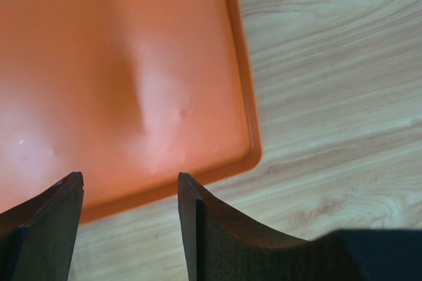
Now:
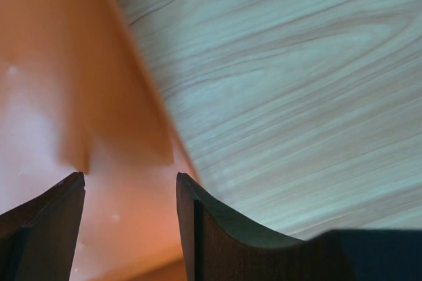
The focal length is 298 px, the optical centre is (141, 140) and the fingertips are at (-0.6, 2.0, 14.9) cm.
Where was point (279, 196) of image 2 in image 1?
[298, 120]
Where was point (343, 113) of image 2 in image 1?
[349, 58]
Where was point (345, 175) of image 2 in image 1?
[345, 110]
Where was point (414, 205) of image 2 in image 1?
[389, 148]
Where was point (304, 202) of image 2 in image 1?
[315, 129]
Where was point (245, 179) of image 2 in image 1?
[277, 99]
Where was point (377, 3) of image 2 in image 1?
out of view
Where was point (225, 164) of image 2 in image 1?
[264, 83]
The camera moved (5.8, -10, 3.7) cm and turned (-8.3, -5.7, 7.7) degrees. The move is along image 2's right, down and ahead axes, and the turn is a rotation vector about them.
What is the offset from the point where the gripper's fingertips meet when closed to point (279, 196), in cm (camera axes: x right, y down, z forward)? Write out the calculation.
Match in image 1: (298, 120)
Lens distortion: small
Corrected for the turn = (298, 120) rotated by (8.3, 5.7, -7.7) degrees = (335, 48)
Shift in y = 48 − 196 = -148 px
Pixels from centre = 48 − 140 = -92 px
Depth = (focal length × move down − pixels from centre × move ahead) ÷ shift = (298 × (-10) − (-92) × 3.7) ÷ (-148) = (-2980 − (-340.4)) ÷ (-148) = -2639.6 ÷ (-148) = 17.8 cm
Right of the camera = (x − centre x) × depth ÷ focal length = (279 − 141) × 17.8 ÷ 298 = 8.2 cm
Down from the camera = (y − centre y) × depth ÷ focal length = (196 − 140) × 17.8 ÷ 298 = 3.3 cm
Offset = (right, down, depth) − fingertips = (8.2, 3.3, 17.8) − (-0.6, 2.0, 14.9) = (8.8, 1.3, 2.9) cm
Between the fingers? no
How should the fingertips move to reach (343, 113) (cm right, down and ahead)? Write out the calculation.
Match in image 1: (349, 58)
Lens distortion: small
Corrected for the turn = (349, 58) rotated by (8.3, 5.7, -7.7) degrees = (394, -34)
Shift in y = -34 − 113 = -147 px
Pixels from centre = -34 − 140 = -174 px
Depth = (focal length × move down − pixels from centre × move ahead) ÷ shift = (298 × (-10) − (-174) × 3.7) ÷ (-147) = (-2980 − (-643.8)) ÷ (-147) = -2336.2 ÷ (-147) = 15.9 cm
Right of the camera = (x − centre x) × depth ÷ focal length = (343 − 141) × 15.9 ÷ 298 = 10.8 cm
Down from the camera = (y − centre y) × depth ÷ focal length = (113 − 140) × 15.9 ÷ 298 = -1.4 cm
Offset = (right, down, depth) − fingertips = (10.8, -1.4, 15.9) − (-0.6, 2.0, 14.9) = (11.4, -3.4, 1.0) cm
Between the fingers? no
